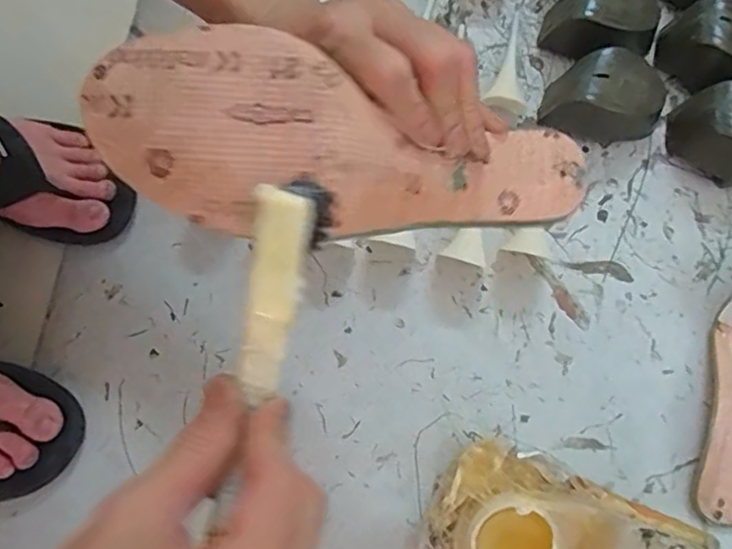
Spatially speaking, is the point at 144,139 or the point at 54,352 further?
the point at 54,352

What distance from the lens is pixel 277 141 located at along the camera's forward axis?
246 mm

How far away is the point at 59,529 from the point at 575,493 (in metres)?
0.419

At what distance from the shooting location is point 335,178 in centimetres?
24.4

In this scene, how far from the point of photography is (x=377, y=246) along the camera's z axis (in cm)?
54.9

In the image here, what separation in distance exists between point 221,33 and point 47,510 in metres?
0.423

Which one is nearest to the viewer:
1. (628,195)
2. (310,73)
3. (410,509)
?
(310,73)

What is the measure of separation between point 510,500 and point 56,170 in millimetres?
471

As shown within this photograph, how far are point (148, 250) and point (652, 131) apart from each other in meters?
0.498

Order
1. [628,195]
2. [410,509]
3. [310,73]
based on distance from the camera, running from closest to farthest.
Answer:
1. [310,73]
2. [410,509]
3. [628,195]

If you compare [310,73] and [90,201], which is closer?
[310,73]

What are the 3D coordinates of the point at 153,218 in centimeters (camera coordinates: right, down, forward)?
(-19.4, -5.1, 54.2)

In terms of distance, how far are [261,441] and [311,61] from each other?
0.152 meters

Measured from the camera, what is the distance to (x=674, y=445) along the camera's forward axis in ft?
1.702

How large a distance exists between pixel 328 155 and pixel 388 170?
29 millimetres

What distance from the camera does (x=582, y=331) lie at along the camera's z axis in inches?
21.30

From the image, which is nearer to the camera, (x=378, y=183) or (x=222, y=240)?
(x=378, y=183)

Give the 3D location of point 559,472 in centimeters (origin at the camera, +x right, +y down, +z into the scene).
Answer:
(16.2, 16.6, 50.7)

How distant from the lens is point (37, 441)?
0.474m

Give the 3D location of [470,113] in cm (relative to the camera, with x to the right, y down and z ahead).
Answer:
(5.0, -7.8, 28.9)

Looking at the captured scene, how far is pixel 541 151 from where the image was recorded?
1.052 feet

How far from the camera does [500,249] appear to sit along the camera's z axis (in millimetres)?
550

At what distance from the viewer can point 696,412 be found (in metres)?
0.526
